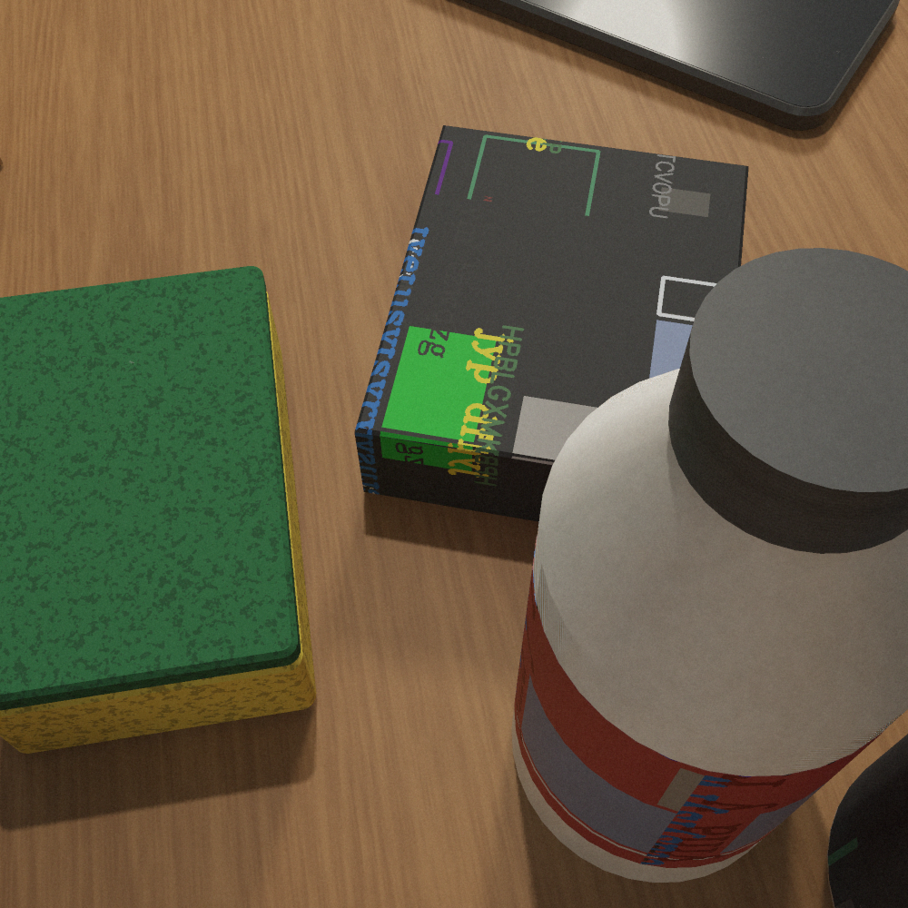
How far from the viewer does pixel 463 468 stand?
0.749ft

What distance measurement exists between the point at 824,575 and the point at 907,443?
0.062ft

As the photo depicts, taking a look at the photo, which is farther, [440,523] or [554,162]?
[554,162]

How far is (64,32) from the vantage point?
1.084ft

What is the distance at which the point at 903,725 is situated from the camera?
21.8 centimetres

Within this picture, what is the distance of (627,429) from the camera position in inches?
5.22

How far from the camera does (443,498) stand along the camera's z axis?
0.241 meters

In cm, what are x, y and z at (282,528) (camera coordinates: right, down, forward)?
(-3.3, 1.4, 20.6)

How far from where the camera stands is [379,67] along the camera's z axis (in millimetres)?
321

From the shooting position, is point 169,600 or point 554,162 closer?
point 169,600

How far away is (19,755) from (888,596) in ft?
0.563

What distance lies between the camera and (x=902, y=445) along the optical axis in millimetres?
103

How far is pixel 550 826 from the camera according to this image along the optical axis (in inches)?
8.10

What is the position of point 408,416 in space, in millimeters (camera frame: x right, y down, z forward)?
(-10, -8, 225)

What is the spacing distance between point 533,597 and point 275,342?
0.385 ft

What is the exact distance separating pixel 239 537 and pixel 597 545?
0.094 m

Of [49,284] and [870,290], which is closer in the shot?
[870,290]
